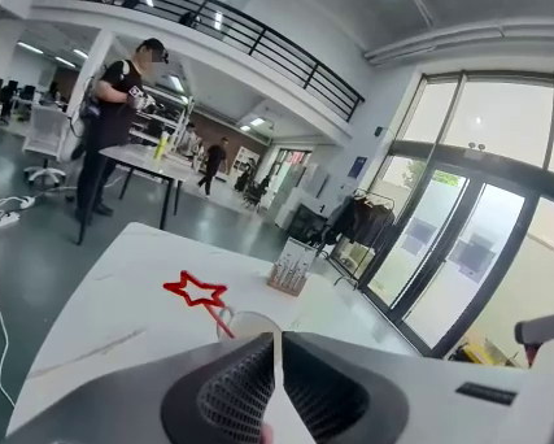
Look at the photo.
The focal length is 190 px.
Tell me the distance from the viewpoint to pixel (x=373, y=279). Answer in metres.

2.96 metres

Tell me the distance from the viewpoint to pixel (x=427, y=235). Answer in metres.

2.42 metres

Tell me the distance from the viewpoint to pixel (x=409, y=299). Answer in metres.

2.32 metres

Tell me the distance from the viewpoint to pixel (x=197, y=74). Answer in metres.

3.83 metres

